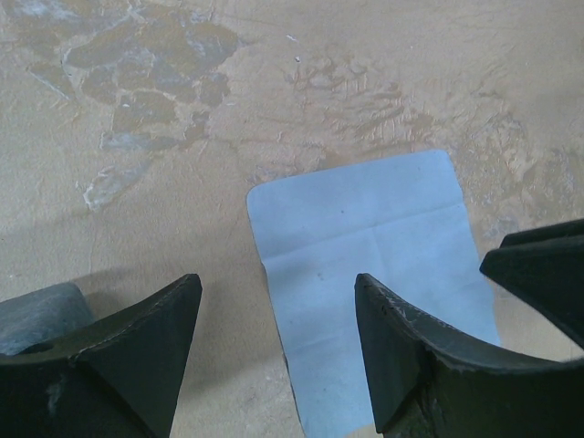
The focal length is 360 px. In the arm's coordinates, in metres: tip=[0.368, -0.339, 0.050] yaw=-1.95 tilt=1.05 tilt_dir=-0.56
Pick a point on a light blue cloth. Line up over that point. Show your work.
Light blue cloth: at (388, 218)
Where the gripper would land: (260, 283)
Error right in the picture ≈ 0.075 m
Error up in the picture ≈ 0.037 m
Picture right, in the arm's axes = (cos(yaw), sin(yaw)) = (cos(-1.95), sin(-1.95)) = (-0.370, -0.929)
Picture up, in the arm's axes = (-sin(yaw), cos(yaw)) = (0.929, -0.370)
Move = error right × picture right + error up × picture up = 0.075 × (-0.370, -0.929) + 0.037 × (0.929, -0.370) = (0.007, -0.083) m
Goal = tip + move = (0.368, -0.339) + (0.007, -0.083) = (0.375, -0.422) m
Length of the move = √(0.007² + (-0.083)²) = 0.083 m
Lined up already (within 0.02 m)? 0.083 ≥ 0.02, so no
